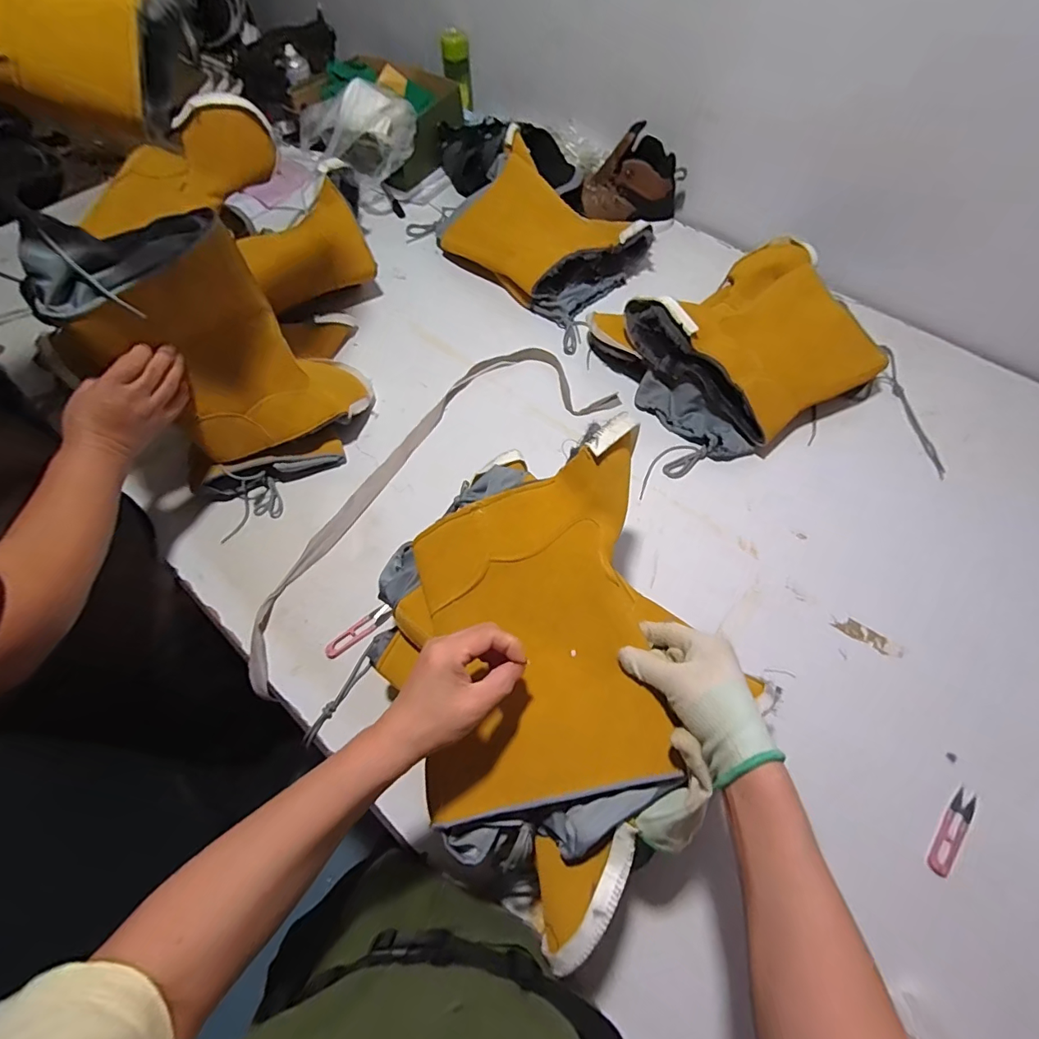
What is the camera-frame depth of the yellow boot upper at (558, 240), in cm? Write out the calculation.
Opposite edges: (479, 192), (622, 285)
True span parallel to the image plane ≈ 33.9 cm
Span in the image = √((622 - 479)² + (285 - 192)²) = 171 px
Focal length ≈ 480 px
Depth = focal length × true span / span in the image = 480 × 33.9 / 171 = 95.2 cm
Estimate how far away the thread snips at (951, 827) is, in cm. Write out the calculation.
Opposite edges: (968, 793), (935, 874)
True span parallel to the image plane ≈ 9.8 cm
Span in the image = √((968 - 935)² + (874 - 793)²) = 87 px
Depth = focal length × true span / span in the image = 480 × 9.8 / 87 = 54.1 cm
